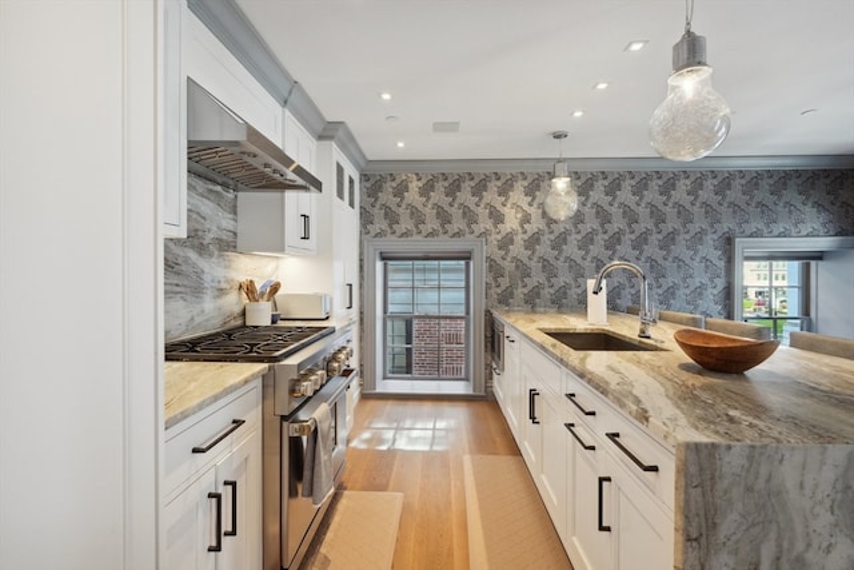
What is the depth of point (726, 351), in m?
1.30
